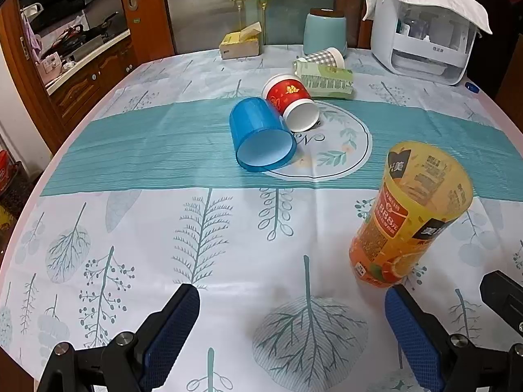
farther of the blue cup @ (264, 144) and the orange-yellow printed cup @ (425, 190): The blue cup
width across the blue cup @ (264, 144): 6 cm
sensor-to-tissue box @ (241, 43) distance: 52 cm
